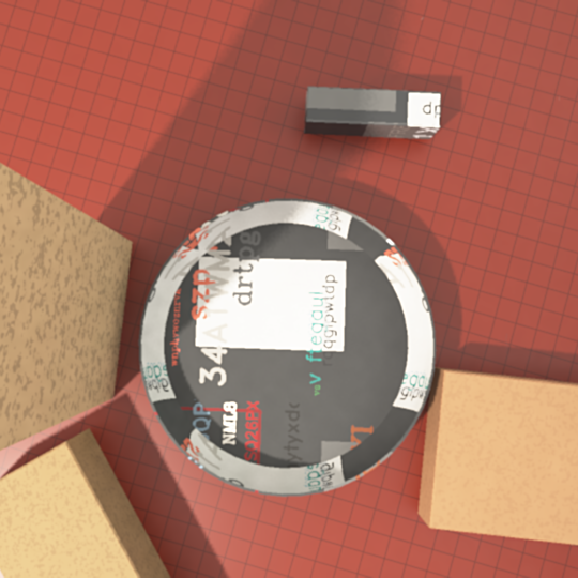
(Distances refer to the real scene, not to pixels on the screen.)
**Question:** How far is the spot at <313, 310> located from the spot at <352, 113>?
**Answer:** 10 cm.

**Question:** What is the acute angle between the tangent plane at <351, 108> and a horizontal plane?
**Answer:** 0 deg.

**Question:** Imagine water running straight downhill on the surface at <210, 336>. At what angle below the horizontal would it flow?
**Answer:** 0 deg.

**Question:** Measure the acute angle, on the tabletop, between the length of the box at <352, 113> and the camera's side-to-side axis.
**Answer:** 3 deg.

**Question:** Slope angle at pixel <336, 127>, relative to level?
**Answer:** 89 deg.

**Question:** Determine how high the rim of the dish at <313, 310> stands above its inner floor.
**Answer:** 2 cm.

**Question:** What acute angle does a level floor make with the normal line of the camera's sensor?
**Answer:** 86 deg.

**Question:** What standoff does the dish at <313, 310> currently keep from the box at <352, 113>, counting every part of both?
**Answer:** 4 cm.

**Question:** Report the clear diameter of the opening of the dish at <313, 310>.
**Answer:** 14 cm.

